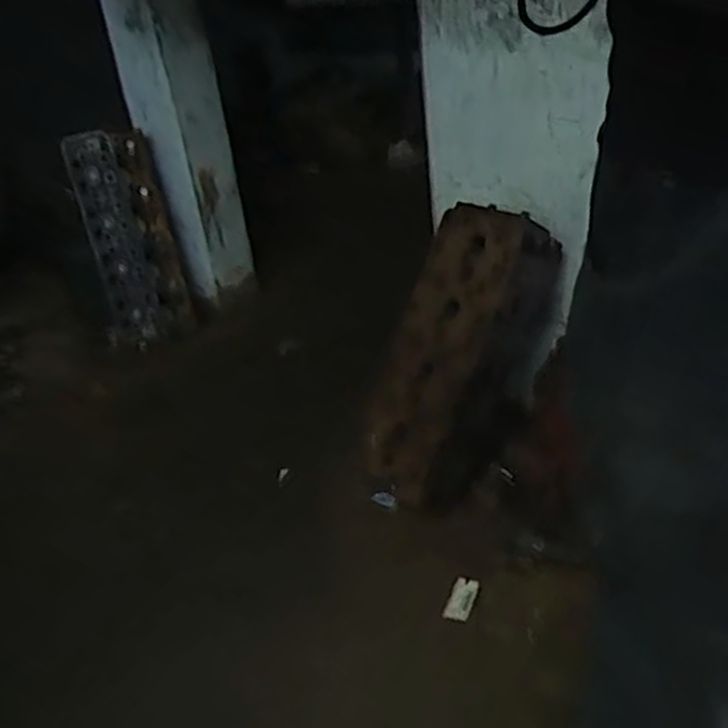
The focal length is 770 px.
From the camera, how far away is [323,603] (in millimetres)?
1202

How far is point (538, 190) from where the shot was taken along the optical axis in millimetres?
1300

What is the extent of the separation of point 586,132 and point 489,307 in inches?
12.32

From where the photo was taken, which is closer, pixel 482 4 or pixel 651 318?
pixel 651 318

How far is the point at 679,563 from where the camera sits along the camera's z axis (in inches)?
17.00

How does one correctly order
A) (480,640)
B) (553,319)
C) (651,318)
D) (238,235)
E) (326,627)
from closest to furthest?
1. (651,318)
2. (480,640)
3. (326,627)
4. (553,319)
5. (238,235)

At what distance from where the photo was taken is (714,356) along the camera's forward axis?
376 mm

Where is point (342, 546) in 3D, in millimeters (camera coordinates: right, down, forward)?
(-36, 299, 1255)

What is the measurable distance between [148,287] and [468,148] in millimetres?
1105

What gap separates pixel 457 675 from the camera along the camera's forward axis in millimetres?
1017

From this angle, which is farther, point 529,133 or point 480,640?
point 529,133

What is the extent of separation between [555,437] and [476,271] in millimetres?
327

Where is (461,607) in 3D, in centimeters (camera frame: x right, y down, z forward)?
(14.3, 35.7, 112.3)

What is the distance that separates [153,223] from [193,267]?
17.8cm

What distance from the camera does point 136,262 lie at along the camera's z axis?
2133mm

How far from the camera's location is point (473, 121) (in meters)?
1.38

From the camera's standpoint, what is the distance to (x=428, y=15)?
1.36 meters

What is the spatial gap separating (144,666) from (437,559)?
51.3cm

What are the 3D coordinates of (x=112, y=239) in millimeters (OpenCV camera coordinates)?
(-718, -354, 2188)

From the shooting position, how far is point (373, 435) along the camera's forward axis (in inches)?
51.39

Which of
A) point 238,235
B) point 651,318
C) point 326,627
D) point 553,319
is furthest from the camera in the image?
point 238,235

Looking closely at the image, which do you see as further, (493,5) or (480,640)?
(493,5)

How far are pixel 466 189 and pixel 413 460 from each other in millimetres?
518
